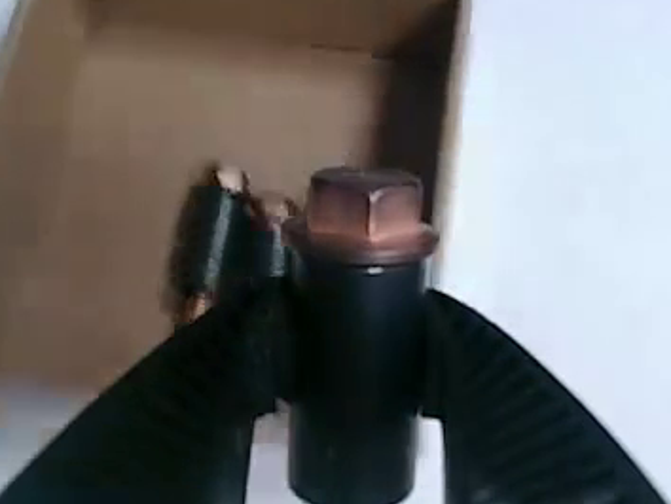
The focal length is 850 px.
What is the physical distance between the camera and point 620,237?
0.311 meters

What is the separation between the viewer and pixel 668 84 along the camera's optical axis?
332 millimetres

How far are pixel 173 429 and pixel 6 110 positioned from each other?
8.72 inches

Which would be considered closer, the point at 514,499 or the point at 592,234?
the point at 514,499

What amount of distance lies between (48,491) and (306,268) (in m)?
0.048

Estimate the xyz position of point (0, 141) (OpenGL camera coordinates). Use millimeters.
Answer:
(-112, 38, -293)

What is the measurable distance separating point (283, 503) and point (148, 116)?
153mm

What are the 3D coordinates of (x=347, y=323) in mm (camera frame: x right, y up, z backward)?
(2, -10, -125)

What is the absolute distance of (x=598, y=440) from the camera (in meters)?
0.099

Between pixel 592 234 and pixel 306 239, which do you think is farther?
pixel 592 234

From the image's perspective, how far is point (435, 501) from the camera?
0.284 m

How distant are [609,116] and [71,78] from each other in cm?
21.1

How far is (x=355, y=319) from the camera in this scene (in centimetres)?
12.5

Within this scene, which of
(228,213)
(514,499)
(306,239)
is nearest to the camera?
(514,499)

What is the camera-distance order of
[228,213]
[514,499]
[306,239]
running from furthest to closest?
[228,213], [306,239], [514,499]

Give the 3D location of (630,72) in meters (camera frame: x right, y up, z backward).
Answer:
(0.119, 0.072, -0.335)

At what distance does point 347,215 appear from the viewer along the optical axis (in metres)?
0.123

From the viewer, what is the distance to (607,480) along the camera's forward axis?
9.2 cm

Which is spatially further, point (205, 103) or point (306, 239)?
point (205, 103)

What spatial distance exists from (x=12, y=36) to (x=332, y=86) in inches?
4.58

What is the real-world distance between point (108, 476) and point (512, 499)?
0.042 meters

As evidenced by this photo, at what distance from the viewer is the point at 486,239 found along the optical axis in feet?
1.031

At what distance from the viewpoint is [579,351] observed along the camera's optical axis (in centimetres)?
29.8
